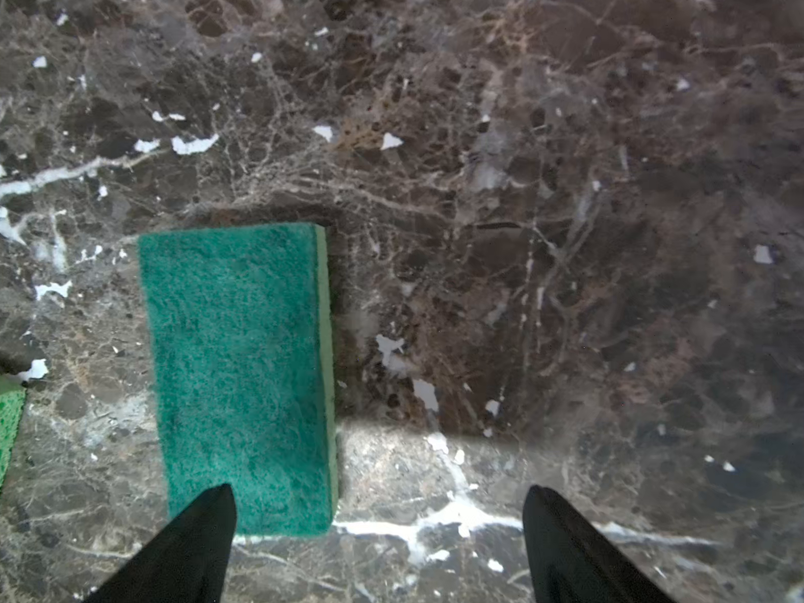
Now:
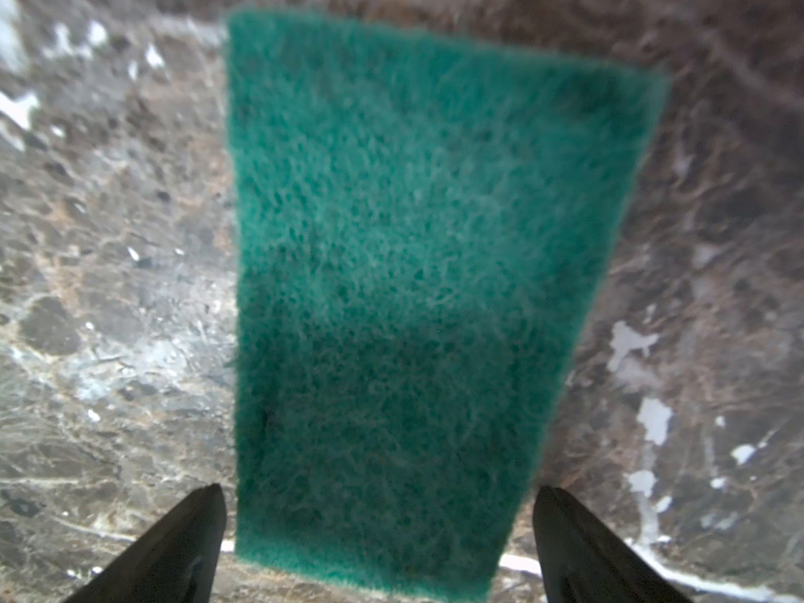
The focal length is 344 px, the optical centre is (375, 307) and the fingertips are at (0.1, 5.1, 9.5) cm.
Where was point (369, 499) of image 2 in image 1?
[236, 464]
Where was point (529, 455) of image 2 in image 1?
[313, 414]
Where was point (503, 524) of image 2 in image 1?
[316, 466]
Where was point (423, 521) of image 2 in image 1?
[269, 473]
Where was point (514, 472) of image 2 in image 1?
[309, 427]
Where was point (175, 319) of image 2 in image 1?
[137, 383]
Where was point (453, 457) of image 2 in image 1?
[274, 425]
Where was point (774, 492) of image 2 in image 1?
[529, 432]
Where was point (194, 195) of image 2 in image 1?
[143, 312]
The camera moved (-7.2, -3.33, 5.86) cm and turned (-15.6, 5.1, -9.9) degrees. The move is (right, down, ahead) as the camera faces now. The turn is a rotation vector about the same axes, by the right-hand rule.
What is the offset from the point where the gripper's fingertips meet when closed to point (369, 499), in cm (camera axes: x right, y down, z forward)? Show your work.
Match in image 1: (236, 464)
Lens distortion: small
Corrected for the turn = (236, 464) rotated by (15.6, -5.1, 9.9) degrees = (194, 338)
Shift in x = 194 - 369 = -175 px
Pixels from centre = 194 - 375 = -181 px
Depth = (focal length × move right - pixels from centre × move ahead) / shift = (344 × (-7.2) - (-181) × 5.86) / (-175) = (-2476.8 - (-1060.66)) / (-175) = -1416.14 / (-175) = 8.1 cm
Right of the camera ≈ -0.1 cm
Down from the camera ≈ 4.2 cm
From the fingertips = (right, down, depth) - fingertips = (-0.1, 4.2, 8.1) - (0.1, 5.1, 9.5) = (-0.2, -0.9, -1.4) cm
Would closing now pinch that exact spot? maybe
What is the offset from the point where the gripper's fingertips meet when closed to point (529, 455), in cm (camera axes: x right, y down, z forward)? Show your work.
Match in image 1: (313, 414)
Lens distortion: small
Corrected for the turn = (313, 414) rotated by (15.6, -5.1, 9.9) degrees = (275, 304)
Shift in x = 275 - 529 = -254 px
Pixels from centre = 275 - 375 = -100 px
Depth = (focal length × move right - pixels from centre × move ahead) / shift = (344 × (-7.2) - (-100) × 5.86) / (-254) = (-2476.8 - (-586)) / (-254) = -1890.8 / (-254) = 7.4 cm
Right of the camera ≈ 3.3 cm
Down from the camera ≈ 3.0 cm
From the fingertips = (right, down, depth) - fingertips = (3.3, 3.0, 7.4) - (0.1, 5.1, 9.5) = (3.2, -2.1, -2.1) cm
Would closing now pinch that exact spot? no
